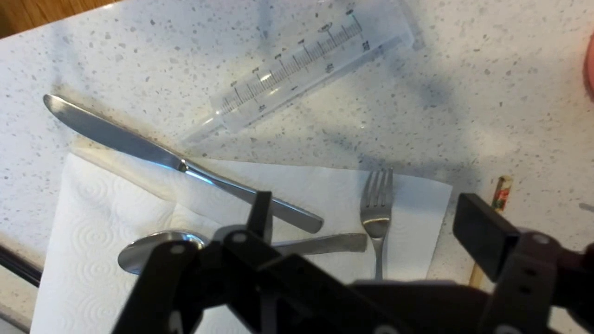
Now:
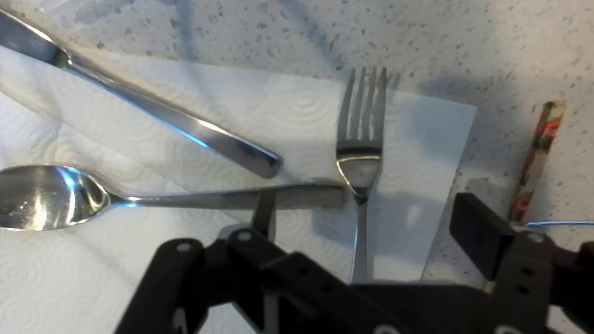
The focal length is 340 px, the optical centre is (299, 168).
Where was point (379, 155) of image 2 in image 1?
[389, 214]
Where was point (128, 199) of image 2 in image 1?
hidden
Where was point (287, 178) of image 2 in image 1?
[327, 232]
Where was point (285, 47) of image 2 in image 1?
[325, 150]
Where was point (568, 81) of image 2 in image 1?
[513, 163]
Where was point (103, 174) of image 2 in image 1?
[202, 234]
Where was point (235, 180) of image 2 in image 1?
[290, 234]
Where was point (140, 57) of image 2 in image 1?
[230, 161]
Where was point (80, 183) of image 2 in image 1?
hidden
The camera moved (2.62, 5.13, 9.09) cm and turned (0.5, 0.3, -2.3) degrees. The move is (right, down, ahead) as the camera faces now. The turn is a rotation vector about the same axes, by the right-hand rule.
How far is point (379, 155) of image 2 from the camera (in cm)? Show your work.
Same point in image 1: (389, 214)
Lens distortion: small
Without the rotation = (389, 214) rotated by (-0.5, -0.3, 2.3) degrees = (385, 221)
Shift in y = 221 − 155 = 66 px
Pixels from centre = 221 − 168 = 53 px
Depth = (focal length × move down − pixels from centre × move ahead) ÷ shift = (340 × 5.13 − 53 × 9.09) ÷ 66 = (1744.2 − 481.77) ÷ 66 = 1262.43 ÷ 66 = 19.1 cm
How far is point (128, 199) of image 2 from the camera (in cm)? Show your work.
Same point in image 1: hidden, so can't triangulate
Depth by eye ≈ 19.5 cm
